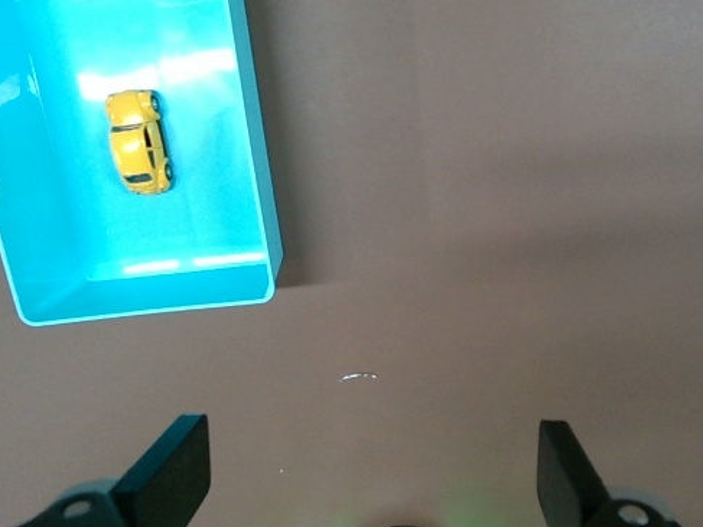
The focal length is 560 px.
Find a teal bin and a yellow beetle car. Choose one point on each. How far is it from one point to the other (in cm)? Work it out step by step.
Teal bin: pixel (57, 25), depth ≈ 54.7 cm
Yellow beetle car: pixel (137, 146), depth ≈ 54.4 cm
Gap in the image plane ≈ 14.6 cm
Depth gap = 54.7 - 54.4 = 0.3 cm
Distance = √(gap in the image plane² + depth gap²) = √(14.6² + 0.3²) = 14.6 cm
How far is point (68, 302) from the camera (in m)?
0.551
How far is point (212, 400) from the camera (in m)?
0.653
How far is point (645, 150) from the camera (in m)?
0.601
